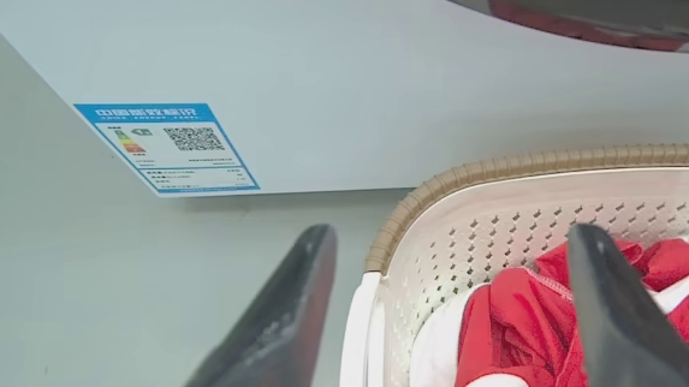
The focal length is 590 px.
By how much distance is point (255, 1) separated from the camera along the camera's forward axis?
25.9 cm

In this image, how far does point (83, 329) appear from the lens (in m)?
0.439

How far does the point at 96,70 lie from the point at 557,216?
0.249 meters

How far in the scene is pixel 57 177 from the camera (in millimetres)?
498

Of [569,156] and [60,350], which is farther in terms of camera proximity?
[60,350]

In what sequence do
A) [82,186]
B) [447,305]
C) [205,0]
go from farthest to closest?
[82,186] → [447,305] → [205,0]

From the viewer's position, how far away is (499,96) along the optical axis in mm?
317

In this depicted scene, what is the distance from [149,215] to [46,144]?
0.362 ft

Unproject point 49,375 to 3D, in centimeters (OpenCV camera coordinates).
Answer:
(-19.6, 12.3, 42.6)

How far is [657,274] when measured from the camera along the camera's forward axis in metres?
0.315

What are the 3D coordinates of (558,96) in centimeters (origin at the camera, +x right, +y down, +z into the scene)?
(11.9, -5.5, 31.5)

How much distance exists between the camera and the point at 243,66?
0.301 metres

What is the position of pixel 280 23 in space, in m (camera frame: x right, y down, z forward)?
(-0.026, -0.075, 0.271)

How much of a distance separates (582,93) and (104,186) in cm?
36.5

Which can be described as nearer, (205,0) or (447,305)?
(205,0)

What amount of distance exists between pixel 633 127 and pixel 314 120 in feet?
0.632

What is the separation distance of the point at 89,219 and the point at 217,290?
11.6 cm

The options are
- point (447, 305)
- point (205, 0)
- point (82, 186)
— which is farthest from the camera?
point (82, 186)

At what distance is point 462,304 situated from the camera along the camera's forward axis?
0.352 metres

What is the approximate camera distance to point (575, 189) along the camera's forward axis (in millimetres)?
306

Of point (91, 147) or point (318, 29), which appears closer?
point (318, 29)

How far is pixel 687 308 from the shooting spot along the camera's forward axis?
29.3cm

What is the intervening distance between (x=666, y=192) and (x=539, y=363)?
12.2cm
